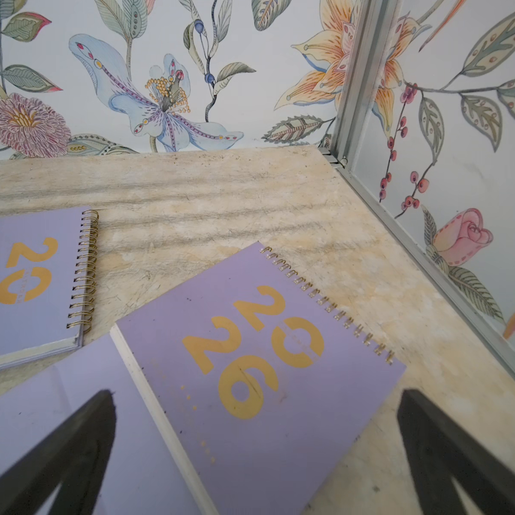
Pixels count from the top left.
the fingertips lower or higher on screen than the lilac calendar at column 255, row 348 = lower
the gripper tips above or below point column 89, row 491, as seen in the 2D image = above
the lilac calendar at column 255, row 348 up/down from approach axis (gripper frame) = down: 0.06 meters
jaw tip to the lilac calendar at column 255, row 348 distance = 0.11 meters
